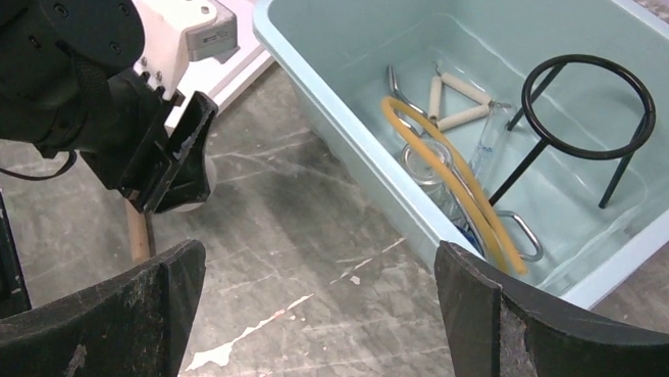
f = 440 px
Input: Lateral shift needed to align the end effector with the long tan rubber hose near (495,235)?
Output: 12.0 cm to the right
